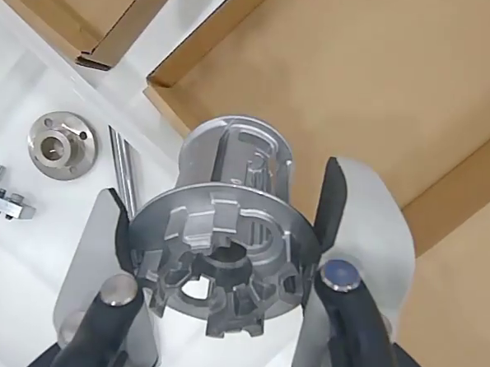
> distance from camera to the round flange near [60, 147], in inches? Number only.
12.8
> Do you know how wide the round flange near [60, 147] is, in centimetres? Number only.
5.4
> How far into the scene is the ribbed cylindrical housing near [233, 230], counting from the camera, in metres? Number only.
0.103
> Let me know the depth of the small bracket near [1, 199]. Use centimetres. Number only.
32.3
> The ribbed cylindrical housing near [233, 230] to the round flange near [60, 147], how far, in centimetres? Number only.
26.7
